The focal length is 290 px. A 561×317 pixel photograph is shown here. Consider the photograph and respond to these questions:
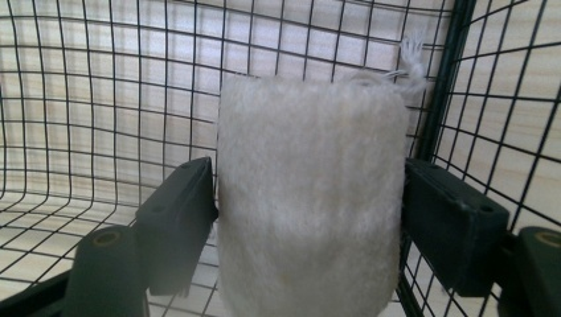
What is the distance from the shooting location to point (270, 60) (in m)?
0.128

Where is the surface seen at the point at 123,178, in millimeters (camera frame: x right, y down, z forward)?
(-83, 11, 151)

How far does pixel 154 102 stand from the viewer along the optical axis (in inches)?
5.51

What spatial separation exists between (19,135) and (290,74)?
0.490 ft

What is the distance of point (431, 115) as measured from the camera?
12.4cm

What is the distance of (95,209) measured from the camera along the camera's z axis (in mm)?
158

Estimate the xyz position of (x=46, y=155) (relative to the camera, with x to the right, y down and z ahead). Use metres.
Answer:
(-0.125, -0.002, 0.153)

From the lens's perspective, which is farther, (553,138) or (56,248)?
(56,248)

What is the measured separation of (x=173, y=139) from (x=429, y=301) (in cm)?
15.5

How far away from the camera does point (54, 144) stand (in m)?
0.152

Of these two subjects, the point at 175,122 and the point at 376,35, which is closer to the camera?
the point at 376,35

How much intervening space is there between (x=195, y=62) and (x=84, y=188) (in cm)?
9.4

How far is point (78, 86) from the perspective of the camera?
14.3 cm

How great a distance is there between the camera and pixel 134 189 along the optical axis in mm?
152

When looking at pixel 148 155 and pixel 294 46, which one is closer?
pixel 294 46

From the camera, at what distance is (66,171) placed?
0.155 meters

